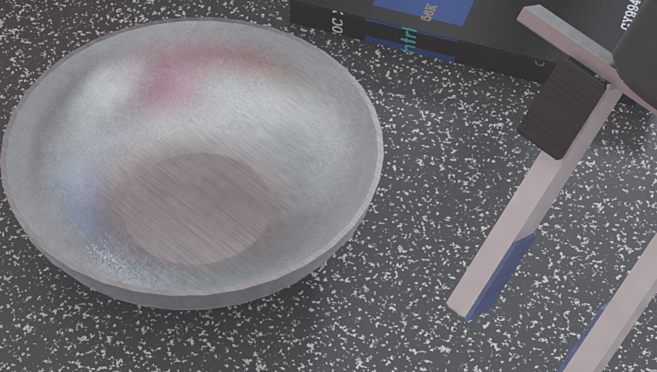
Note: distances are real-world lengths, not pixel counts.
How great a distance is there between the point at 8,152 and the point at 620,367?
328 mm

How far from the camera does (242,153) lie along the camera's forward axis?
0.903 metres

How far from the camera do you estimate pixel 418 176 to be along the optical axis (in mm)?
899

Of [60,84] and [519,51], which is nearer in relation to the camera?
[60,84]

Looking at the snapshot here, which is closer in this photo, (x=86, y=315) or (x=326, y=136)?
(x=86, y=315)

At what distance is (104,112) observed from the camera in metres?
0.902

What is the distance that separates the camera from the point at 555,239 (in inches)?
34.27

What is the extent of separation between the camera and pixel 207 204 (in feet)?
2.881

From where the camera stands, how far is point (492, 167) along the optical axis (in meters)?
0.904

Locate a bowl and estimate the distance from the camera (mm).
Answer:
[192,162], 899 mm

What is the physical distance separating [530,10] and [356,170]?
292 millimetres

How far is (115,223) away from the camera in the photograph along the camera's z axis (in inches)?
34.16

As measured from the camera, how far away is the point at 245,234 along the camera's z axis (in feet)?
2.836

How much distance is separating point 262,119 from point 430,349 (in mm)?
172

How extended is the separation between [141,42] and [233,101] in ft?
0.198

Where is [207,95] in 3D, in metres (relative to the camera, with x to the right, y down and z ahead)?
(-0.068, -0.050, 0.917)

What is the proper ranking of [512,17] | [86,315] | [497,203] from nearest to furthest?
1. [86,315]
2. [497,203]
3. [512,17]

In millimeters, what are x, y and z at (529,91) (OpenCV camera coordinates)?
(116, -54, 945)
